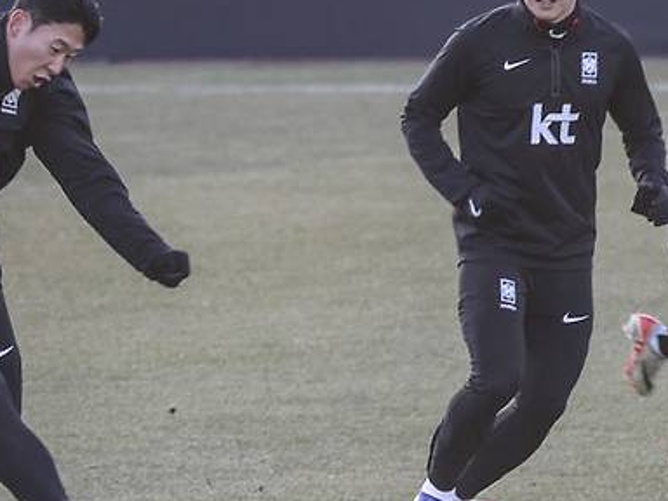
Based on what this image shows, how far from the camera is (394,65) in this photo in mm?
55407

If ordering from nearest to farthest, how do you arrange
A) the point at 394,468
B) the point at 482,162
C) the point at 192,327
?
the point at 482,162 < the point at 394,468 < the point at 192,327

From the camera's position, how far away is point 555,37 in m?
16.2

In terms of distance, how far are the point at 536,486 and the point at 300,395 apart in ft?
14.0

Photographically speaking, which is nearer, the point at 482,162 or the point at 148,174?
the point at 482,162

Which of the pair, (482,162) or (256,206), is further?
(256,206)

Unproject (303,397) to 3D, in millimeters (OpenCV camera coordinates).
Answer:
(-155, 750, 22812)

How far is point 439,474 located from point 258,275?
1369cm

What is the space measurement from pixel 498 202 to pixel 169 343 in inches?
382

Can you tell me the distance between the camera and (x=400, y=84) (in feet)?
169

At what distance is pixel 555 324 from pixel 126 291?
13.0 metres

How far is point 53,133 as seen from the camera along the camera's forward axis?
14.6 metres

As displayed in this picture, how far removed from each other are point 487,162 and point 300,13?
127 ft

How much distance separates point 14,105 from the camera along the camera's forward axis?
14335 millimetres

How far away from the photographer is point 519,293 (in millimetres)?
16172

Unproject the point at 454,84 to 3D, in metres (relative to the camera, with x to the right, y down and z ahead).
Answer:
(0.44, -0.61, 16.39)

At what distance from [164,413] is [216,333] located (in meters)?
4.28

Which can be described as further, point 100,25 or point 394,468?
point 394,468

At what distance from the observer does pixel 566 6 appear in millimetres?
16053

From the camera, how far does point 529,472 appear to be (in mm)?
19331

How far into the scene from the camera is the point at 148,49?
5550cm

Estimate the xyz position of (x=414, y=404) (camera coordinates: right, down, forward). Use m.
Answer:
(0.40, 0.77, 22.34)

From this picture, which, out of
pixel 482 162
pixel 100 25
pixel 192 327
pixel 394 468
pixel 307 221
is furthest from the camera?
pixel 307 221
